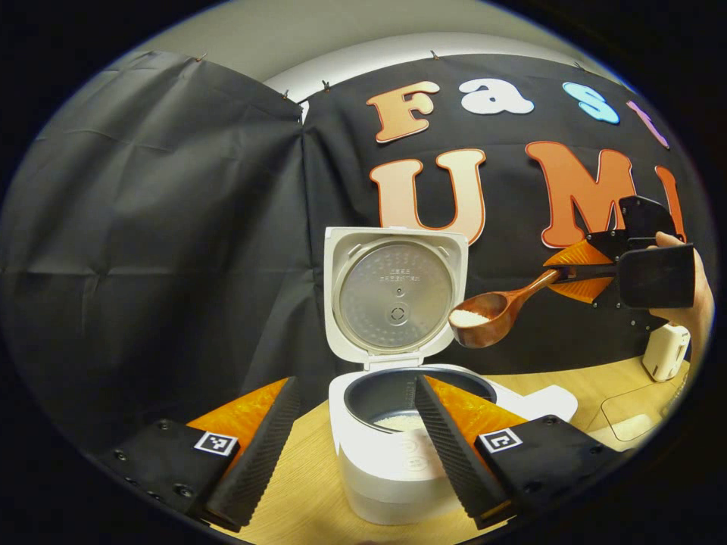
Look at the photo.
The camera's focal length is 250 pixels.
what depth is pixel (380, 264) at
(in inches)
13.8 inches
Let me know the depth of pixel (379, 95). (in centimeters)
66.9 centimeters
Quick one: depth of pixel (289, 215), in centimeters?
73.5 centimeters
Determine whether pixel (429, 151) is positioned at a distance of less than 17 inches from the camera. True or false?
False
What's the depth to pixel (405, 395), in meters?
0.377 meters
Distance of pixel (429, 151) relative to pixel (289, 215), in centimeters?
47.7 centimeters
